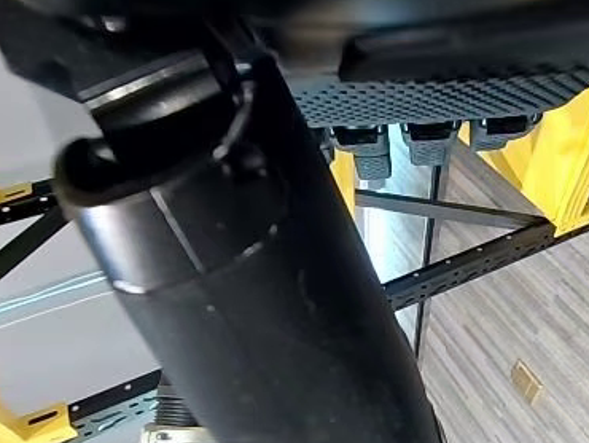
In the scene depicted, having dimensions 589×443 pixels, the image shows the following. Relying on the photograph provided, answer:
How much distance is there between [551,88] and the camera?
0.208ft

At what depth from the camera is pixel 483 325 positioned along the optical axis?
1296mm

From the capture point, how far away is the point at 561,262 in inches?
37.98

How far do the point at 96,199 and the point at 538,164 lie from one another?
77.8cm

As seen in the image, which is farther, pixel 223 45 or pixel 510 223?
pixel 510 223

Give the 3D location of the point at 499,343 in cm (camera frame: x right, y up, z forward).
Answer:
(56.7, -33.3, 124.5)

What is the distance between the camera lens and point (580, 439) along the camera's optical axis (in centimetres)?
101.3

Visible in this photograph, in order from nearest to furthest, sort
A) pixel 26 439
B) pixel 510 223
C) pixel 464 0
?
pixel 464 0 → pixel 26 439 → pixel 510 223

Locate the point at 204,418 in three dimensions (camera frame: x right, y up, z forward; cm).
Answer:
(-1.2, -2.7, 6.7)

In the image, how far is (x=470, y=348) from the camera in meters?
1.389

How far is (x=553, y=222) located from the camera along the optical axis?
71.4 cm

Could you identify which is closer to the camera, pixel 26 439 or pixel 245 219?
pixel 245 219

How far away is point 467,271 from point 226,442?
663mm

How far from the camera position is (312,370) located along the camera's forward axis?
0.061m

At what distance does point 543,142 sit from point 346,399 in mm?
745

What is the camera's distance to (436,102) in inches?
2.84

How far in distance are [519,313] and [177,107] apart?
4.099 feet

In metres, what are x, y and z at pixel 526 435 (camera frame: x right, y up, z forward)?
(0.650, -0.601, 1.215)

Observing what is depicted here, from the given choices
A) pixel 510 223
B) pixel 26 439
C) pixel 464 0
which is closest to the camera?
pixel 464 0

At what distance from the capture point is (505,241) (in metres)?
0.697

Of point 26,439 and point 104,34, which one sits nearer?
point 104,34

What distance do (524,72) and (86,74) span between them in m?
0.048
